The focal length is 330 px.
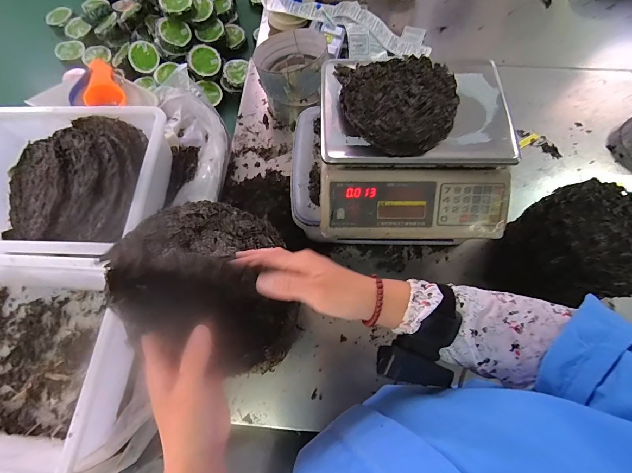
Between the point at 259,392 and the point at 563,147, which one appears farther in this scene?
the point at 563,147

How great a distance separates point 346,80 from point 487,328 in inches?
17.78

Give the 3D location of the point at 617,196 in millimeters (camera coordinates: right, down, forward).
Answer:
(560, -75, 608)

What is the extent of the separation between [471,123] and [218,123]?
52.3cm

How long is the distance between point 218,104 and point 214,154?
51.73 inches

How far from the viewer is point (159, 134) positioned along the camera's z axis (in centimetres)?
60.2

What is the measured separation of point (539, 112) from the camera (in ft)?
3.390

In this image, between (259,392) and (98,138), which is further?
(259,392)

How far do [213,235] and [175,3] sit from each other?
1.984 meters

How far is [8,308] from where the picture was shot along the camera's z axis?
1.922ft

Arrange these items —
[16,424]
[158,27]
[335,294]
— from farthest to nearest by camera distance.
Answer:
[158,27] > [16,424] > [335,294]

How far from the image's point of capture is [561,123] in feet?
3.331

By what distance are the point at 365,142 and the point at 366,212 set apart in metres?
0.125

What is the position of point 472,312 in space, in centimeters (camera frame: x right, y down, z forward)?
(14.4, 7.0, 30.1)

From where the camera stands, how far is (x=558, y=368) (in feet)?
0.917

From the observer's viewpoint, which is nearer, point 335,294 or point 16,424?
point 335,294

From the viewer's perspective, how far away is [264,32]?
3.822ft

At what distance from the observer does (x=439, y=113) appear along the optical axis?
1.806ft

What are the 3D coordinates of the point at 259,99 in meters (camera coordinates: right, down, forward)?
(-0.169, -0.413, 0.984)

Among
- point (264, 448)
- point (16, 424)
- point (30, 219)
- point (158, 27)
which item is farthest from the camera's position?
point (158, 27)

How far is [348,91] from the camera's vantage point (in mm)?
545

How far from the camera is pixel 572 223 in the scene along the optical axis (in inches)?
22.85

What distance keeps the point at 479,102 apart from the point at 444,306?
449mm
